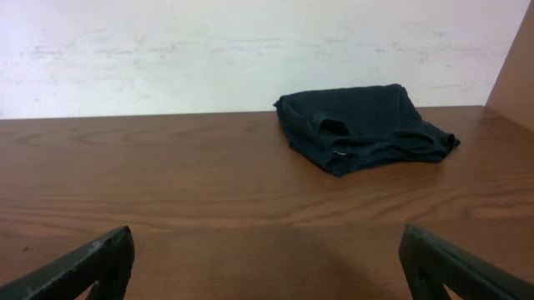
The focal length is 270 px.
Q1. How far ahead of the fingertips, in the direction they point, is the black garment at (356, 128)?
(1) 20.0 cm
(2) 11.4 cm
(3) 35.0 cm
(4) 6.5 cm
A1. 3

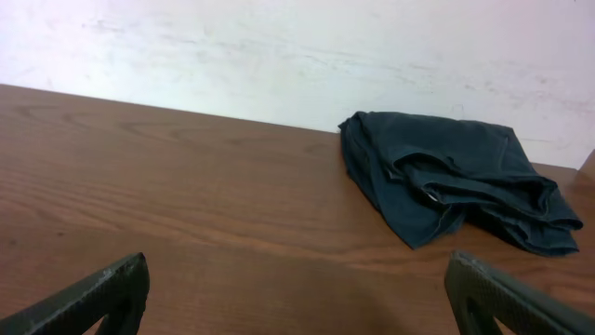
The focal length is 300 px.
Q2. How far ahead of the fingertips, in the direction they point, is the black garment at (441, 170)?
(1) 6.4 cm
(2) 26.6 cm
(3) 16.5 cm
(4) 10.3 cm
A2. 2

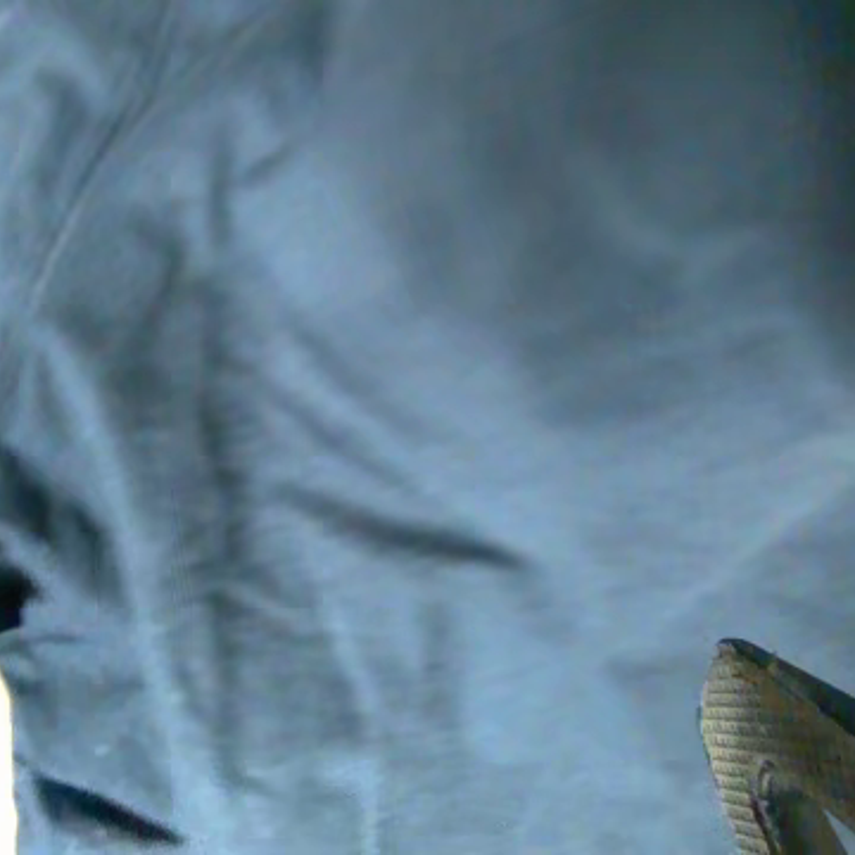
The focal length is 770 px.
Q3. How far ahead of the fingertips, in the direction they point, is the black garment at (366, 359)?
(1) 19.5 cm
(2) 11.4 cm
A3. 2

